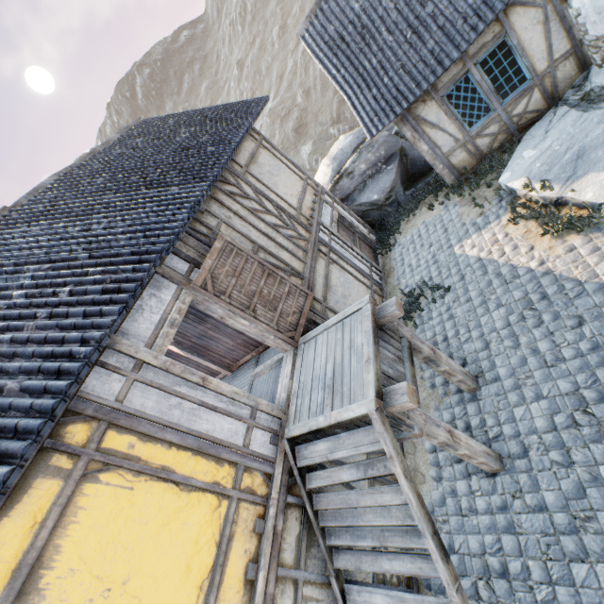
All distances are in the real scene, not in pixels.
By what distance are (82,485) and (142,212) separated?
3.96 metres

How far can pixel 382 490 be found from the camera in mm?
3514

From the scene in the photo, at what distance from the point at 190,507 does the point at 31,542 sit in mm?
1402

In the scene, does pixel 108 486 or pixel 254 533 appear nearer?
pixel 108 486

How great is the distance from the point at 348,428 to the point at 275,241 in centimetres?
445

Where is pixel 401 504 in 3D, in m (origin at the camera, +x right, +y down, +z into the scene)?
(1.10, 2.24, 3.35)

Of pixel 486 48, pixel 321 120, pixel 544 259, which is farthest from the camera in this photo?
pixel 321 120

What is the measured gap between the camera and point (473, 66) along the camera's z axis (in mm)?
7184

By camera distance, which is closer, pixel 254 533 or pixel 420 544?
pixel 420 544

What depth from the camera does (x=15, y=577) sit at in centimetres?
248

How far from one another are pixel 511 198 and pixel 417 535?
7641 mm

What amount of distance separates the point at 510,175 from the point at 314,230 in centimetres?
504

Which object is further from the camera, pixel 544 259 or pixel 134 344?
pixel 544 259

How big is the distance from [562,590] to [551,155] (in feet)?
25.3

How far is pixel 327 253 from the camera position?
27.2 ft

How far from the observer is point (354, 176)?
1123cm

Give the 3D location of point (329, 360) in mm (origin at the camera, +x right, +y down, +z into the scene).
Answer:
(434, 920, 4711)

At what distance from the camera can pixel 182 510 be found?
345 centimetres

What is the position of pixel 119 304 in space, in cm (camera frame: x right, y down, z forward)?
(-215, 3, 355)

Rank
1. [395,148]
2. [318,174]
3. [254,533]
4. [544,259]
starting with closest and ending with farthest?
[254,533] → [544,259] → [395,148] → [318,174]

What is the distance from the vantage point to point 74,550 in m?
2.78

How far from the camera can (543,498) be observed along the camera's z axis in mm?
4281

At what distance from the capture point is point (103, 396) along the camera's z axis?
11.4ft
